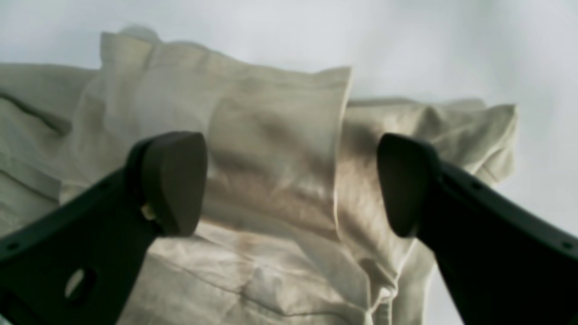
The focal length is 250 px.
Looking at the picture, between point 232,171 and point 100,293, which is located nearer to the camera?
point 100,293

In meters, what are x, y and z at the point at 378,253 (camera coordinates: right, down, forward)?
(0.048, 0.049, 0.133)

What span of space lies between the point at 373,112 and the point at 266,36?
0.251ft

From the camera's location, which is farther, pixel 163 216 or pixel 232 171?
pixel 232 171

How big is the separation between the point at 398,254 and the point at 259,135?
3.98 inches

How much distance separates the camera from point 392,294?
13.8cm

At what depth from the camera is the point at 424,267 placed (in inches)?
5.73

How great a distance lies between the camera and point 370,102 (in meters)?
0.138

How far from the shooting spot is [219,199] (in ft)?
0.499

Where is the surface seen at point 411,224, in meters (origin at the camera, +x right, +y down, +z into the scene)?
(0.038, 0.019, 0.077)

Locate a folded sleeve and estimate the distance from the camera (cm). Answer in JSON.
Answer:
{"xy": [271, 135], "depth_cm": 13.8}

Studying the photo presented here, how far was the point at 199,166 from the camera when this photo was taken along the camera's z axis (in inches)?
3.72

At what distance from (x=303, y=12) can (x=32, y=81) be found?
22.1 centimetres

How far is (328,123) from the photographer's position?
5.07 inches

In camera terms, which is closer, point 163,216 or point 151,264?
point 163,216

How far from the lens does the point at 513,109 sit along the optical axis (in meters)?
0.112

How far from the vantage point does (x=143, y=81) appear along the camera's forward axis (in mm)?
132

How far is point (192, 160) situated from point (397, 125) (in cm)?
9.5
